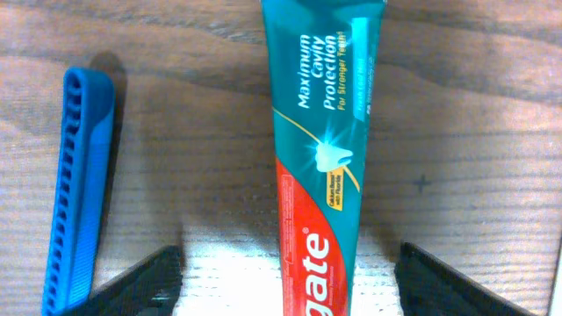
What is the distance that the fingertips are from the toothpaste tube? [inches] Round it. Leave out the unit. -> 3
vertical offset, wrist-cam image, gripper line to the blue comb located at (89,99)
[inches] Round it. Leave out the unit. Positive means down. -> -2
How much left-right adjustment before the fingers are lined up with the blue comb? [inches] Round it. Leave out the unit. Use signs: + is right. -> -2
